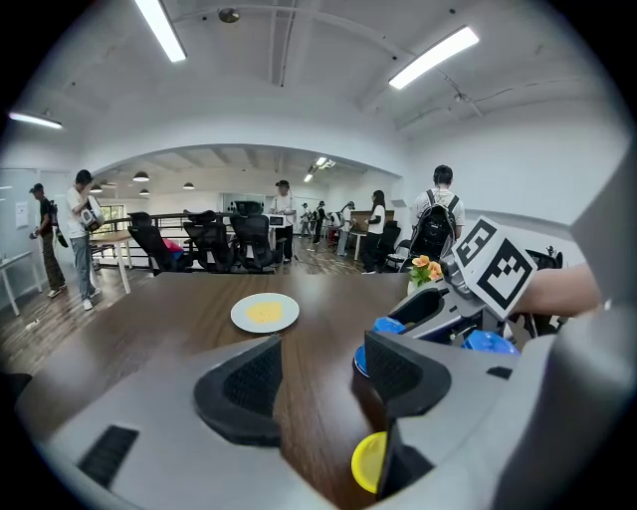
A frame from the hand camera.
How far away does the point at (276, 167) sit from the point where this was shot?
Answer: 177.7 inches.
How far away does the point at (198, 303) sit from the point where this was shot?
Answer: 12.3 inches.
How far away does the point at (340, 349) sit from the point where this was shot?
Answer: 9.7 inches.
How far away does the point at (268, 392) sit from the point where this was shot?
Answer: 2.5 inches.
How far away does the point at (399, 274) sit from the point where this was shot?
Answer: 27.1 inches.
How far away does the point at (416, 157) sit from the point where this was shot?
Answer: 93.7 inches.
